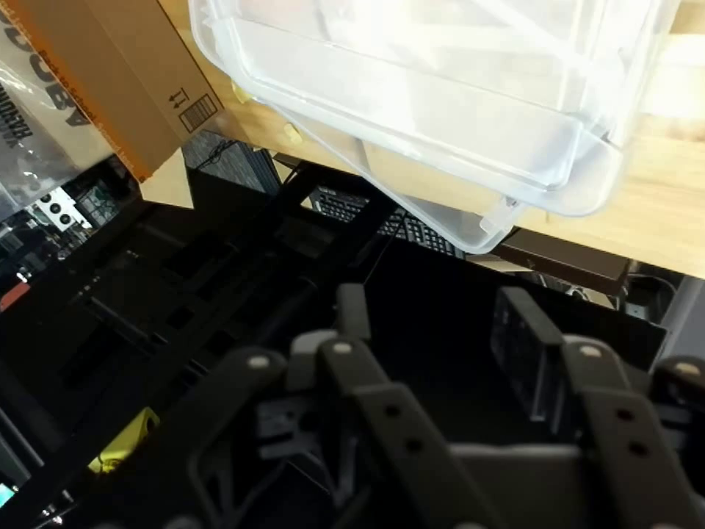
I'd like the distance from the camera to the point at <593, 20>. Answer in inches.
13.1 inches
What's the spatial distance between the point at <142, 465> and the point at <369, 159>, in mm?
792 millimeters
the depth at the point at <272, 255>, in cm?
127.9 centimeters
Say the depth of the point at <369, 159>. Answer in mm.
850 millimeters
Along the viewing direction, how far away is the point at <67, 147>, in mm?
927 millimeters
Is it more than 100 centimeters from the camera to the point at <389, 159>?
no
